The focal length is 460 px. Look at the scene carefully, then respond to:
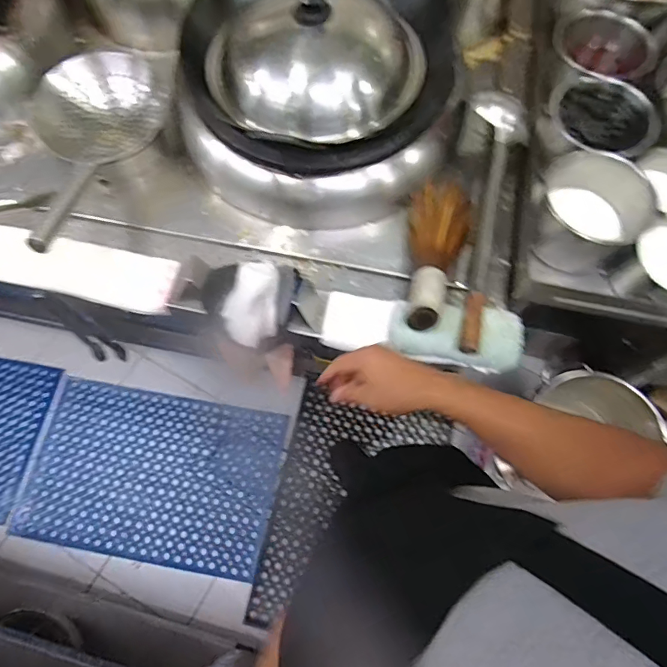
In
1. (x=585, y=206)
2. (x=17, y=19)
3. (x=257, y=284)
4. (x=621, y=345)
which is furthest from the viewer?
(x=621, y=345)

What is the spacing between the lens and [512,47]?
100.0 centimetres

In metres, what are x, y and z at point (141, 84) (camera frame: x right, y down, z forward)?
(-0.354, -0.457, 0.865)

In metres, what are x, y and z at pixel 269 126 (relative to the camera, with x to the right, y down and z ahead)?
(-0.112, -0.357, 0.814)

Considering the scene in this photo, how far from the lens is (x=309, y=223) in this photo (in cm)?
101.7

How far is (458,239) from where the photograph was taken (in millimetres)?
838

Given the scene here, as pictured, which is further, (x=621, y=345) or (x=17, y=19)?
(x=621, y=345)

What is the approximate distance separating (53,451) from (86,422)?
137 millimetres

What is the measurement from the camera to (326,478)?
4.730 feet

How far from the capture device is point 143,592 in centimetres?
134.3

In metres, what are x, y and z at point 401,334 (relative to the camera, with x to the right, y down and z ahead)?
(0.105, 0.003, 0.716)

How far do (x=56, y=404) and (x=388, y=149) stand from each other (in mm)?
1421

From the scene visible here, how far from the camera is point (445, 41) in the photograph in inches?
32.84

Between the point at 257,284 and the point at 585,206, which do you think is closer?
the point at 257,284

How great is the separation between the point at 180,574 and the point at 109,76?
1304mm

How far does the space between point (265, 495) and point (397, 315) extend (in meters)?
0.978

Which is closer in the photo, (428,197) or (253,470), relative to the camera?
(428,197)

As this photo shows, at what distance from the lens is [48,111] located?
32.97 inches

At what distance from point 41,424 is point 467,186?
1531mm

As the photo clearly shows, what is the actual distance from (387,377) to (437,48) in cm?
64.0

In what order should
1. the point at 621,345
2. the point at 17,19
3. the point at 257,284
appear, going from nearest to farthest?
the point at 257,284 < the point at 17,19 < the point at 621,345

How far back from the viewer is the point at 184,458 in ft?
4.988

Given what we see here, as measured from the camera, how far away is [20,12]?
3.079 ft
